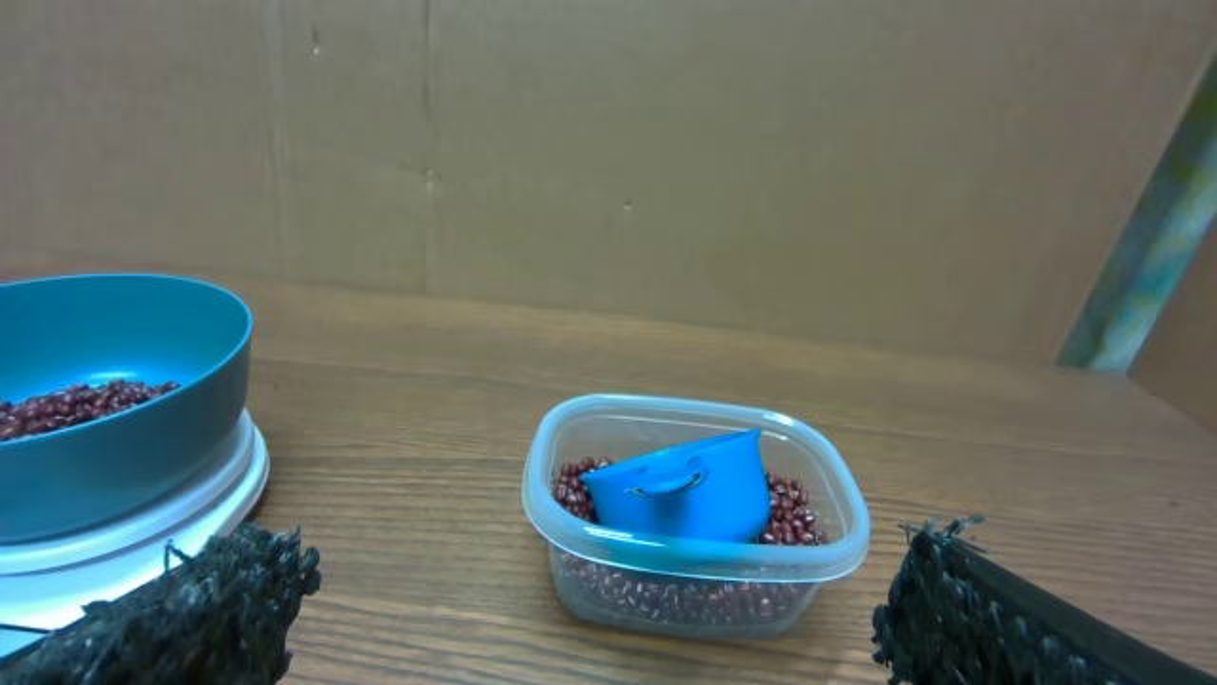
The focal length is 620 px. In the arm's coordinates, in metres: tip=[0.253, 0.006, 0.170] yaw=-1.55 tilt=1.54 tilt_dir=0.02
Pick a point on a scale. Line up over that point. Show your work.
Scale: pixel (73, 569)
Where the gripper would land: below the picture
Gap right in the picture ≈ -0.216 m
Gap up in the picture ≈ 0.121 m
Picture right, in the arm's axes = (cos(yaw), sin(yaw)) = (cos(-1.55), sin(-1.55)) = (0.021, -1.000)
Picture up, in the arm's axes = (-sin(yaw), cos(yaw)) = (1.000, 0.021)
Move = gap right * picture right + gap up * picture up = -0.216 * (0.021, -1.000) + 0.121 * (1.000, 0.021) = (0.116, 0.219) m
Goal = tip + move = (0.253, 0.006) + (0.116, 0.219) = (0.369, 0.225) m
Length of the move = sqrt(0.116^2 + 0.219^2) = 0.248 m
Already lined up (within 0.02 m)? 0.248 >= 0.02, so no
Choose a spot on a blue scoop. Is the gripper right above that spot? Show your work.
Blue scoop: pixel (687, 491)
Where the gripper would land: below the picture
Gap right in the picture ≈ 0.045 m
Gap up in the picture ≈ 0.136 m
Picture right, in the arm's axes = (cos(yaw), sin(yaw)) = (cos(-1.55), sin(-1.55)) = (0.021, -1.000)
Picture up, in the arm's axes = (-sin(yaw), cos(yaw)) = (1.000, 0.021)
Move = gap right * picture right + gap up * picture up = 0.045 * (0.021, -1.000) + 0.136 * (1.000, 0.021) = (0.137, -0.042) m
Goal = tip + move = (0.253, 0.006) + (0.137, -0.042) = (0.390, -0.036) m
Length of the move = sqrt(0.137^2 + (-0.042)^2) = 0.143 m
Lined up (within 0.02 m)? 0.143 >= 0.02, so no
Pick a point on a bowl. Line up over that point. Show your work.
Bowl: pixel (653, 583)
Where the gripper would land: below the picture
Gap right in the picture ≈ 0.036 m
Gap up in the picture ≈ 0.124 m
Picture right, in the arm's axes = (cos(yaw), sin(yaw)) = (cos(-1.55), sin(-1.55)) = (0.021, -1.000)
Picture up, in the arm's axes = (-sin(yaw), cos(yaw)) = (1.000, 0.021)
Move = gap right * picture right + gap up * picture up = 0.036 * (0.021, -1.000) + 0.124 * (1.000, 0.021) = (0.125, -0.033) m
Goal = tip + move = (0.253, 0.006) + (0.125, -0.033) = (0.378, -0.027) m
Length of the move = sqrt(0.125^2 + (-0.033)^2) = 0.129 m
Already lined up (within 0.02 m)? 0.129 >= 0.02, so no
